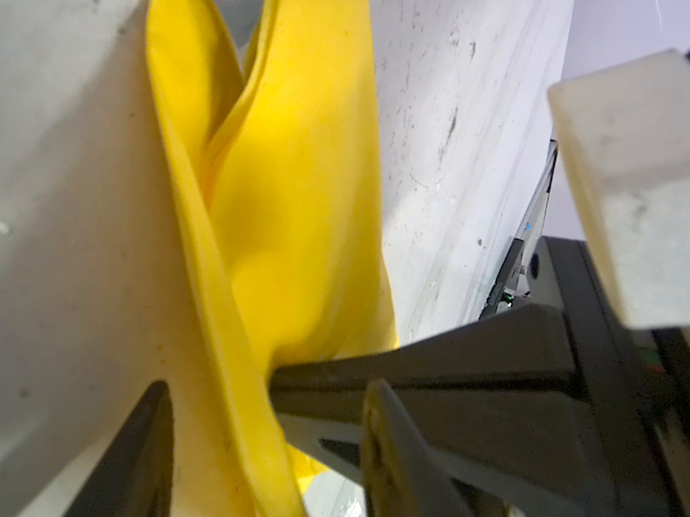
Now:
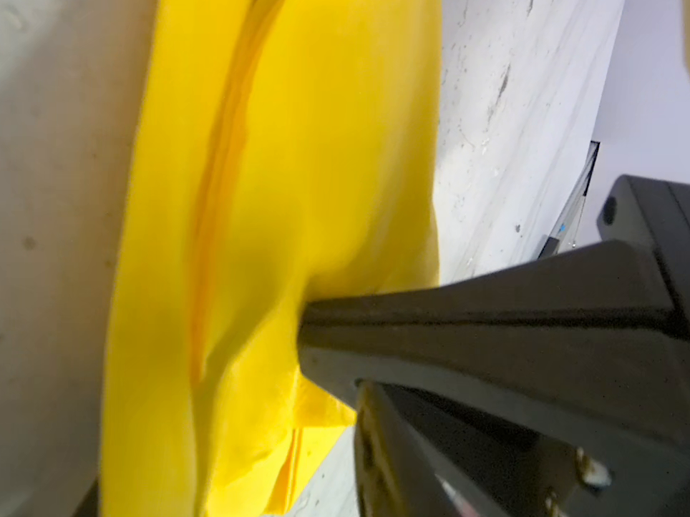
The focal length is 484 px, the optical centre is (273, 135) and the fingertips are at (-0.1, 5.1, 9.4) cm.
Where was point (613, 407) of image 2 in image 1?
[523, 471]
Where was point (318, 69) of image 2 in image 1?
[265, 193]
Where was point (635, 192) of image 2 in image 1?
[552, 255]
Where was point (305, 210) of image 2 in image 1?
[262, 308]
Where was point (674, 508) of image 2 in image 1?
out of view
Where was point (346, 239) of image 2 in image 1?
[304, 316]
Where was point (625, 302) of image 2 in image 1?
[537, 366]
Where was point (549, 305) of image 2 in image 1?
[477, 369]
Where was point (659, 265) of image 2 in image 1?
[567, 329]
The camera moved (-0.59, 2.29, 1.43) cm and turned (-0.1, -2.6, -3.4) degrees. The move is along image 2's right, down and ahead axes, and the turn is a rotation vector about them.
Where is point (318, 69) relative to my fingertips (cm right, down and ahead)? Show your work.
Match in image 1: (265, 193)
Lens distortion: small
Without the rotation = (265, 193) rotated by (0.1, 2.6, 3.4) degrees = (284, 192)
Parallax in y = 192 - 69 = 123 px
Pixels from centre = 192 - 135 = 57 px
Depth = (focal length * move down - pixels from centre * move ahead) / parallax = (484 * 2.29 - 57 * 1.43) / 123 = (1108.36 - 81.51) / 123 = 1026.85 / 123 = 8.3 cm
Right of the camera = (x - centre x) * depth / focal length = (318 - 273) * 8.3 / 484 = 0.8 cm
Down from the camera = (y - centre y) * depth / focal length = (69 - 135) * 8.3 / 484 = -1.1 cm
From the fingertips = (right, down, depth) - fingertips = (0.8, -1.1, 8.3) - (-0.1, 5.1, 9.4) = (0.9, -6.2, -1.1) cm
Is that point where the fingertips would close? no
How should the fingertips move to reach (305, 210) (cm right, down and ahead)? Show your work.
Match in image 1: (262, 308)
Lens distortion: small, but non-square pixels can throw off triangulation
Depth by eye ~ 10.7 cm
Right of the camera = (x - centre x) * depth / focal length = (305 - 273) * 10.7 / 484 = 0.7 cm
Down from the camera = (y - centre y) * depth / focal length = (210 - 135) * 10.7 / 484 = 1.7 cm
From the fingertips = (right, down, depth) - fingertips = (0.7, 1.7, 10.7) - (-0.1, 5.1, 9.4) = (0.8, -3.4, 1.3) cm
Is that point where the fingertips would close? no
